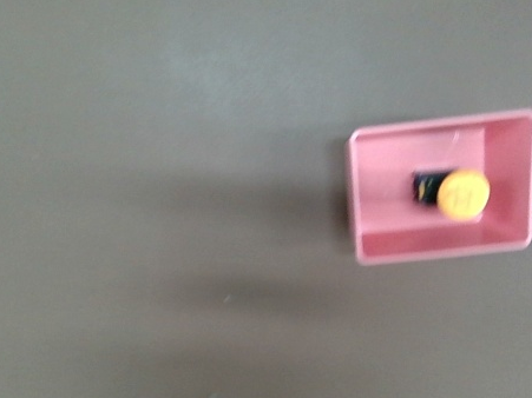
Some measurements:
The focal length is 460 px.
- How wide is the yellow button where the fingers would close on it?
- 41 millimeters.
